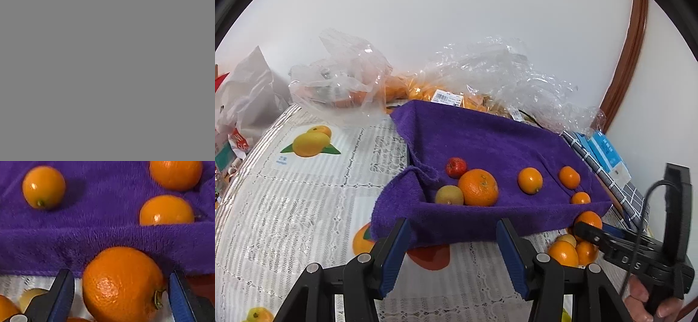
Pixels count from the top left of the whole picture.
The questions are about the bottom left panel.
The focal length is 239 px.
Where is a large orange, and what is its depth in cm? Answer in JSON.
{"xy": [121, 287], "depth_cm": 10.0}
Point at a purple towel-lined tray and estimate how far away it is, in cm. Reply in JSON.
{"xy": [103, 171], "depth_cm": 20.8}
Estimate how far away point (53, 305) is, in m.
0.085
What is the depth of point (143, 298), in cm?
10.0
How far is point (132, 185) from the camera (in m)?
0.191
